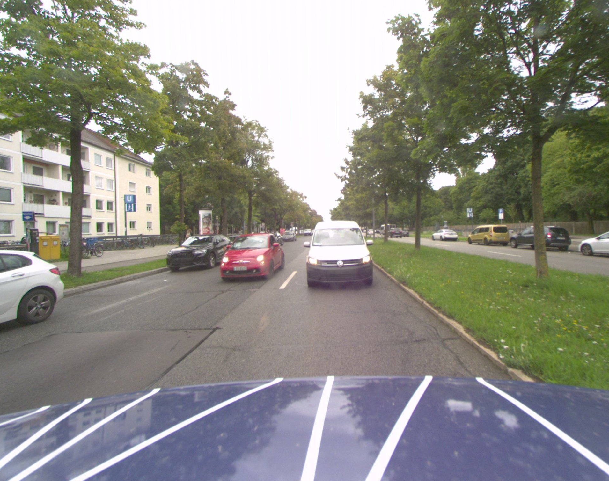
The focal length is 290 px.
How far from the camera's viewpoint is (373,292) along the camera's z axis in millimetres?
7373

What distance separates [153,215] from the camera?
5153cm

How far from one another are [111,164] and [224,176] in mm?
27057

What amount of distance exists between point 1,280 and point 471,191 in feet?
279

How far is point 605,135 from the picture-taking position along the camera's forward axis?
4.22 m

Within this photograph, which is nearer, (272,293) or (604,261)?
(272,293)

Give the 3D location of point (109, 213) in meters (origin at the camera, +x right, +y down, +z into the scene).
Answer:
(-25.78, -3.66, 41.64)

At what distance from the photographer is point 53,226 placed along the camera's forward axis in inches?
1342

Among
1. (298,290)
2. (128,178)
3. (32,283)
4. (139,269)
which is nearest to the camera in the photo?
(32,283)

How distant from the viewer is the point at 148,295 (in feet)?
29.2

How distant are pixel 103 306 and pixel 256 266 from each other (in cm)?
383

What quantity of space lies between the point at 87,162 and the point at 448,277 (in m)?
43.8

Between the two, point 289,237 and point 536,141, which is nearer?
point 536,141

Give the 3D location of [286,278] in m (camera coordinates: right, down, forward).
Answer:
(-0.55, 1.30, 10.05)

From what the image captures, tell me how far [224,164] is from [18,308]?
16.1m

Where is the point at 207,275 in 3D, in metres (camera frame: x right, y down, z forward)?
(-3.85, 1.40, 12.32)

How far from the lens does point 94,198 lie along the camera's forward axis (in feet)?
128

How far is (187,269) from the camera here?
41.7 ft

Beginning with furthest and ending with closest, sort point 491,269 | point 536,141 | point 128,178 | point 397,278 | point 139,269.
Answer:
point 128,178 > point 139,269 > point 491,269 > point 397,278 > point 536,141

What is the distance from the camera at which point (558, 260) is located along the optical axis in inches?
500

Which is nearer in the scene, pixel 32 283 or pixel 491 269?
pixel 32 283

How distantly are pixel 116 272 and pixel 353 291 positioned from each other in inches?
416

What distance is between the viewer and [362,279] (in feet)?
23.4
